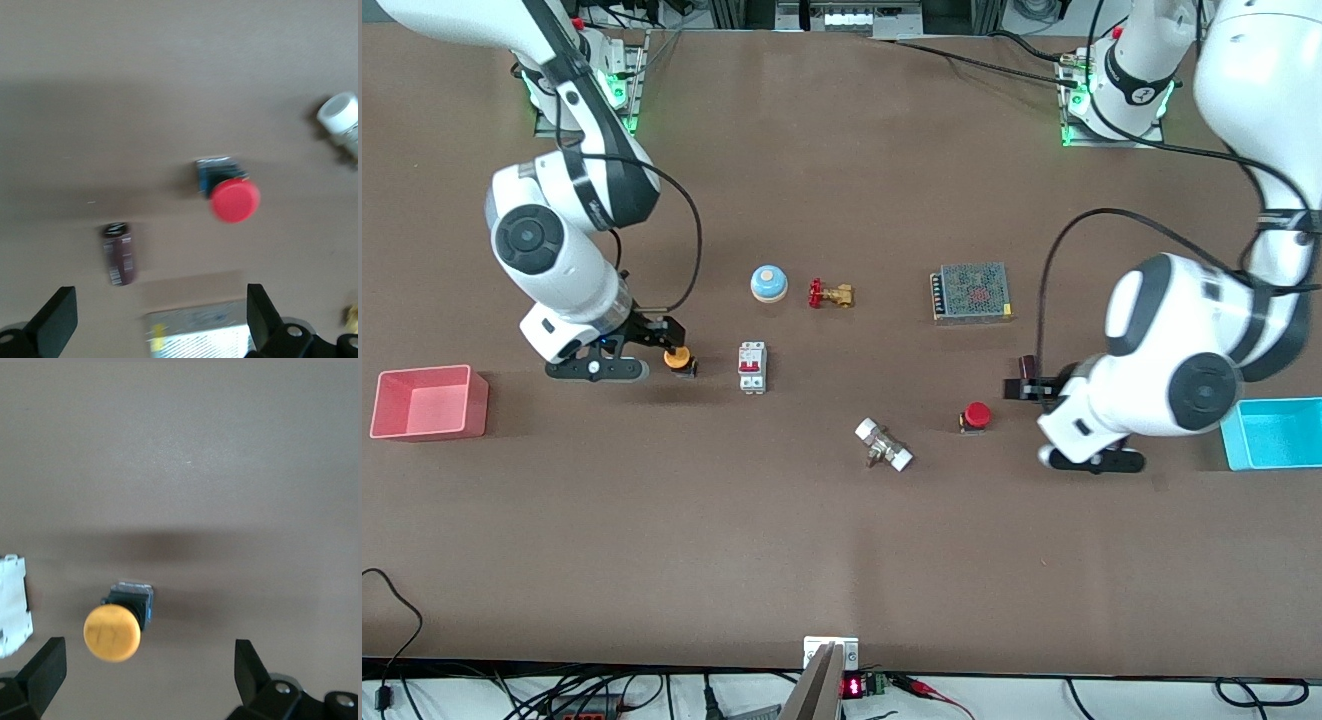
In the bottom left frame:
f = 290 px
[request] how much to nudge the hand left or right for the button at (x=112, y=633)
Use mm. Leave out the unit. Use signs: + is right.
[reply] -29
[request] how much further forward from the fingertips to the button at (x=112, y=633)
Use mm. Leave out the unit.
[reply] 27
